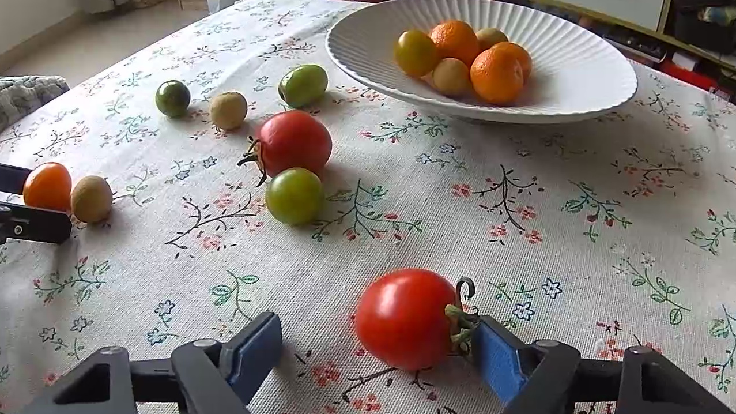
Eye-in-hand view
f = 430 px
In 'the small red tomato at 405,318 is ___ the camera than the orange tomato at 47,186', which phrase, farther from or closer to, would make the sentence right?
closer to
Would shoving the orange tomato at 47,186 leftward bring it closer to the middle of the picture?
no
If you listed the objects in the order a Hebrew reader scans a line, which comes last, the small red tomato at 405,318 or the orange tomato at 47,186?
the orange tomato
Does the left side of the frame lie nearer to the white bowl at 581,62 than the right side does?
no
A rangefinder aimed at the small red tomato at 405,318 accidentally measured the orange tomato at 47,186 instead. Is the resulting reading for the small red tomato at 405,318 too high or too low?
too high
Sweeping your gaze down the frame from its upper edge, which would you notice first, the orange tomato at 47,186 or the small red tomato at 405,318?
the orange tomato
